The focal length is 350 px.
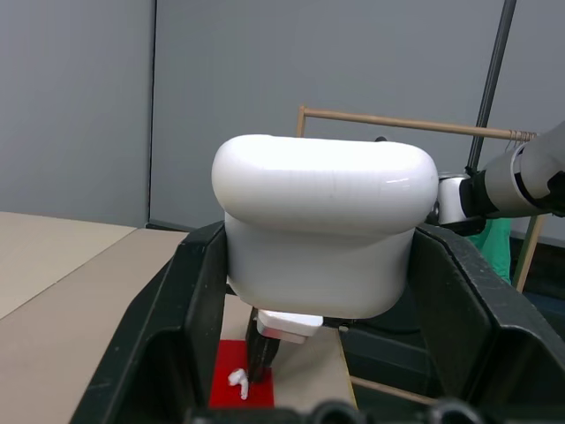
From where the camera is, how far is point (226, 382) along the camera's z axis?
31.5cm

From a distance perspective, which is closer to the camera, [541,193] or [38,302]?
[541,193]

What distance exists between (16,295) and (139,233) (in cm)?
26.5

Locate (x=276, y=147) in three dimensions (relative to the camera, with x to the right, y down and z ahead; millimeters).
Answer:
(-1, -15, 81)

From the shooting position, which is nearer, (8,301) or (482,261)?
(482,261)

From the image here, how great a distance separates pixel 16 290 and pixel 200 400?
49.5 cm

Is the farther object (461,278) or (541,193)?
(541,193)

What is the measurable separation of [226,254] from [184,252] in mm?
18

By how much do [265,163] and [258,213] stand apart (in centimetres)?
1.1

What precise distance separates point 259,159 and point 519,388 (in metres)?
0.07

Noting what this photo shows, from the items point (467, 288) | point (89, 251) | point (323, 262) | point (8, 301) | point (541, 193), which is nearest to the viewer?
point (467, 288)

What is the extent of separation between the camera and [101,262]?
0.54 meters

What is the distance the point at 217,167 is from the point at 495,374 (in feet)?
0.23

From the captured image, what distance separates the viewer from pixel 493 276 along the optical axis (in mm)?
66

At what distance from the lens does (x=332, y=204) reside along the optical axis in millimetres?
77

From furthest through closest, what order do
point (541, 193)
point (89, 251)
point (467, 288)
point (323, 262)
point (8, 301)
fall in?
point (89, 251), point (8, 301), point (541, 193), point (323, 262), point (467, 288)

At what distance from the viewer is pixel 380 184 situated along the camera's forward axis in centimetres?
7.6

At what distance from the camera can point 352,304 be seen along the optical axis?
93 mm

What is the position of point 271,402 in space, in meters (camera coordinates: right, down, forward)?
(-0.009, 0.164, 0.298)

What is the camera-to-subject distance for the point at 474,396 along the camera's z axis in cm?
6.5

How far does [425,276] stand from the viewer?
0.273 ft

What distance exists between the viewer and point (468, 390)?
0.214 ft

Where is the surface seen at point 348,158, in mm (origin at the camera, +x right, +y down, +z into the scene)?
(15, -12, 79)
